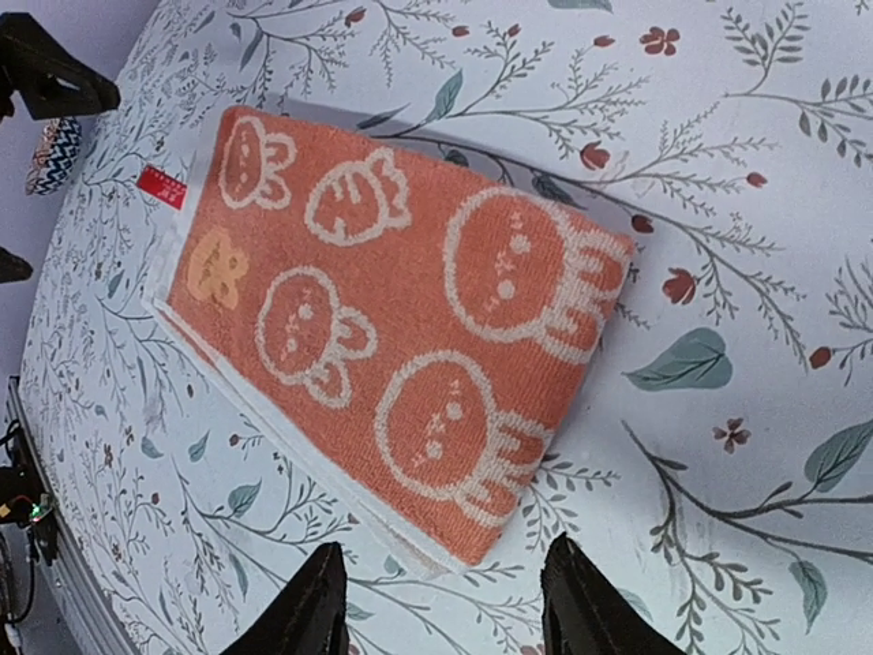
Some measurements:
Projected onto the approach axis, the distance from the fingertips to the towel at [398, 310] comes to 8.9cm.
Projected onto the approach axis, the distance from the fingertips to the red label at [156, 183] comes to 18.7cm.
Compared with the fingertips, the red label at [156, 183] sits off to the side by 17.0cm to the left.
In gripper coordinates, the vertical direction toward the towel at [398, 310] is up.
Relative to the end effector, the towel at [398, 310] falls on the left.
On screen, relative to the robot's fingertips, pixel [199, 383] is higher.
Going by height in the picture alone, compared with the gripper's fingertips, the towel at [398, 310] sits higher.
